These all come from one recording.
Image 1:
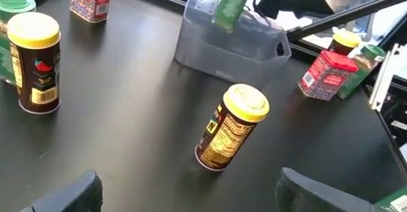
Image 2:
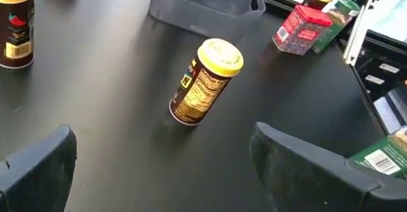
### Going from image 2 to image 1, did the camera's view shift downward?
no

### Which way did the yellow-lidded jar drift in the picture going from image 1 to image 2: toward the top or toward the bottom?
toward the top

